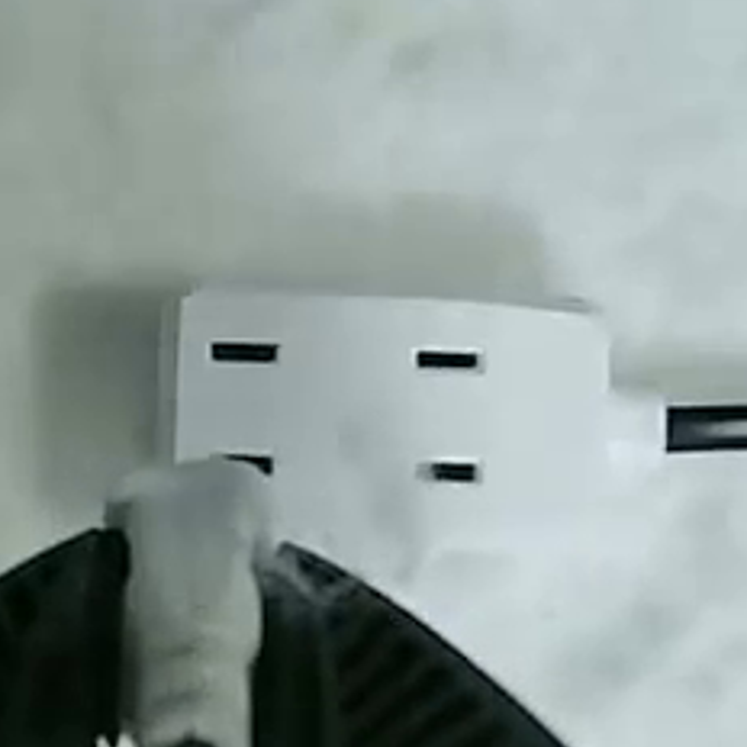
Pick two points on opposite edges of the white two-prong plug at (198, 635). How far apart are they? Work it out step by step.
True size ~ 1.2 cm
Opposite edges: (122, 643), (260, 630)
Apparent size = sqrt((260 - 122)**2 + (643 - 630)**2) = 139 px
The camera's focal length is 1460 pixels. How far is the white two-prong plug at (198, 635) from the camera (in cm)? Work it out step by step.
Depth = focal length * true size / apparent size = 1460 * 1.2 / 139 = 12.6 cm
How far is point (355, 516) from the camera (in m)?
0.167
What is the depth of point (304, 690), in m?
0.119
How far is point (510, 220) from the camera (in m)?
0.179
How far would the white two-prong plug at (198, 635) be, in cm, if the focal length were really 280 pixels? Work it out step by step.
Depth = focal length * true size / apparent size = 280 * 1.2 / 139 = 2.4 cm
